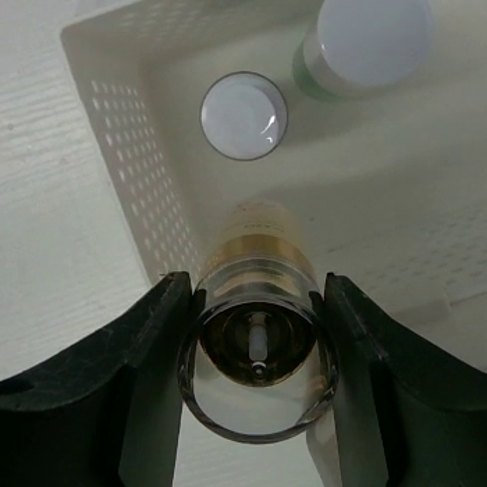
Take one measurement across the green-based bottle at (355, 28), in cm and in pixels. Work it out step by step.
Physical size ≈ 3.0 cm
Edges: (319, 10), (422, 62)
Size in pixels = √((422 - 319)² + (62 - 10)²) = 115 px
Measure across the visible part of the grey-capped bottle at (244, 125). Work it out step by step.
Physical size ≈ 2.5 cm
Edges: (244, 73), (244, 160)
Size in pixels = 160 - 73 = 87 px
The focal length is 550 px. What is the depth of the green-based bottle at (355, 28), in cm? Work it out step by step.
Depth = focal length · physical size / size in pixels = 550 · 3.0 / 115 = 14.3 cm
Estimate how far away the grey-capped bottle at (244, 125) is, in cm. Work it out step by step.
Depth = focal length · physical size / size in pixels = 550 · 2.5 / 87 = 15.8 cm
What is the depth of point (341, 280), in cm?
13.7
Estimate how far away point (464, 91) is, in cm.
25.6
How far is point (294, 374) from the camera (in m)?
0.120
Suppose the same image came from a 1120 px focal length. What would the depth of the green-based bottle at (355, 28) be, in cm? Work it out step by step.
Depth = focal length · physical size / size in pixels = 1120 · 3.0 / 115 = 29.2 cm
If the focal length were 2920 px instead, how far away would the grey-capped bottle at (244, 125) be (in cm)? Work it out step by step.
Depth = focal length · physical size / size in pixels = 2920 · 2.5 / 87 = 83.9 cm
